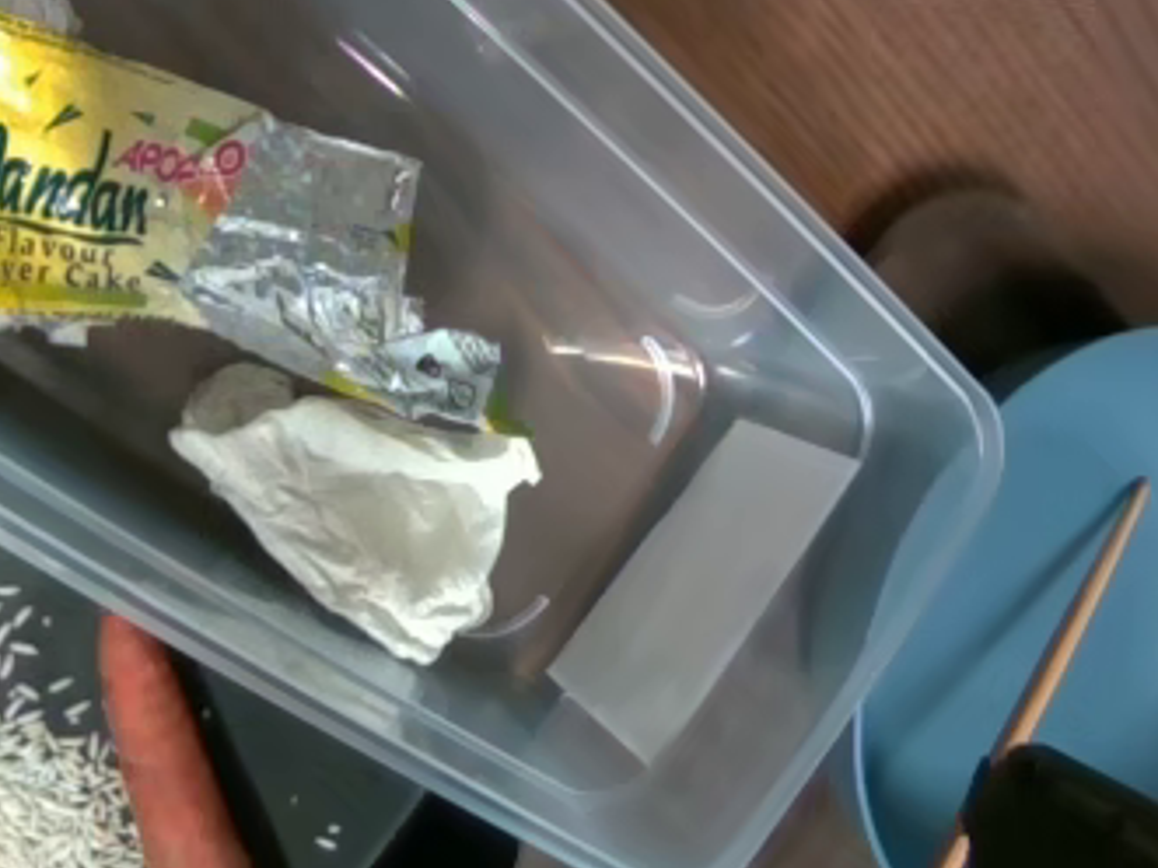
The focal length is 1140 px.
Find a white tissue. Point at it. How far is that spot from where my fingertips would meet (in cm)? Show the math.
Where the fingertips would meet: at (419, 811), depth ≈ 9.5 cm
White tissue: at (365, 491), depth ≈ 26.2 cm
Forward = object depth - fingertip depth = 26.2 - 9.5 = 16.7 cm
Right of the fingertips ≈ -1.4 cm
Down from the fingertips ≈ -1.5 cm
Straight-line distance = √(forward² + right² + down²) = √(16.7² + (-1.4)² + (-1.5)²) = 16.8 cm
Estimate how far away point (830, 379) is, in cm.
27.6
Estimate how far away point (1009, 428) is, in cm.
36.6
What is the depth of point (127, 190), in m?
0.23
